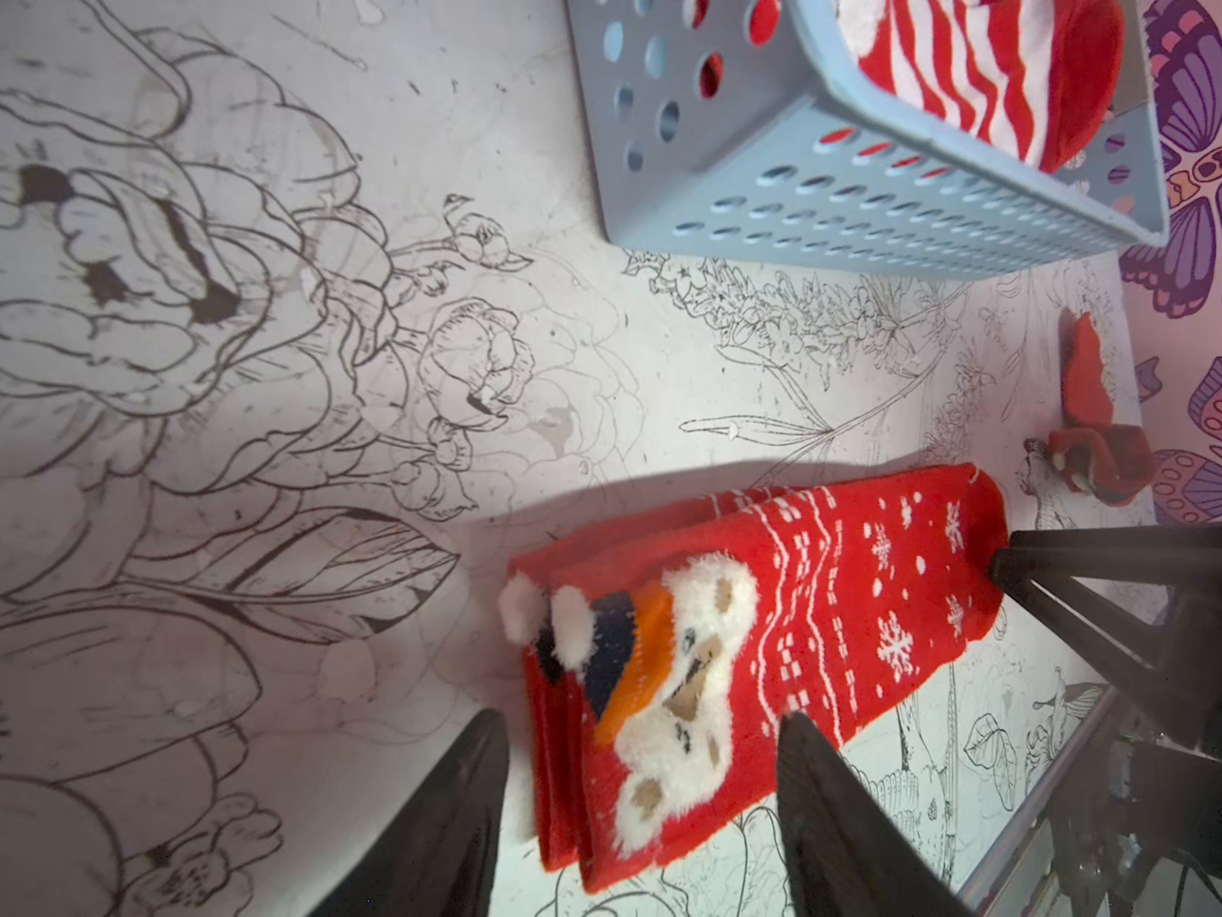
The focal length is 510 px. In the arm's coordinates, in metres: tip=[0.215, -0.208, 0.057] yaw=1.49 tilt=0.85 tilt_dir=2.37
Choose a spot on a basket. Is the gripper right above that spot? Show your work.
Basket: pixel (800, 170)
Where the gripper would land: (592, 711)
Offset right in the image ≈ 0.034 m
Offset up in the image ≈ 0.113 m
Image right, in the arm's axes = (cos(yaw), sin(yaw)) = (cos(1.49), sin(1.49)) = (0.081, 0.997)
Image up, in the arm's axes = (-sin(yaw), cos(yaw)) = (-0.997, 0.081)
Move = offset right · image right + offset up · image up = 0.034 · (0.081, 0.997) + 0.113 · (-0.997, 0.081) = (-0.110, 0.043) m
Goal = tip + move = (0.215, -0.208) + (-0.110, 0.043) = (0.105, -0.165) m
Distance to move = √((-0.110)² + 0.043²) = 0.118 m
Lined up (within 0.02 m)? 0.118 ≥ 0.02, so no
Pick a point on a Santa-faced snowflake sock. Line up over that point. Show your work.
Santa-faced snowflake sock: pixel (805, 603)
Where the gripper would land: (592, 711)
Offset right in the image ≈ 0.086 m
Offset up in the image ≈ 0.014 m
Image right, in the arm's axes = (cos(yaw), sin(yaw)) = (cos(1.49), sin(1.49)) = (0.081, 0.997)
Image up, in the arm's axes = (-sin(yaw), cos(yaw)) = (-0.997, 0.081)
Move = offset right · image right + offset up · image up = 0.086 · (0.081, 0.997) + 0.014 · (-0.997, 0.081) = (-0.007, 0.087) m
Goal = tip + move = (0.215, -0.208) + (-0.007, 0.087) = (0.208, -0.121) m
Distance to move = √((-0.007)² + 0.087²) = 0.087 m
Lined up before moving (within 0.02 m)? 0.087 ≥ 0.02, so no
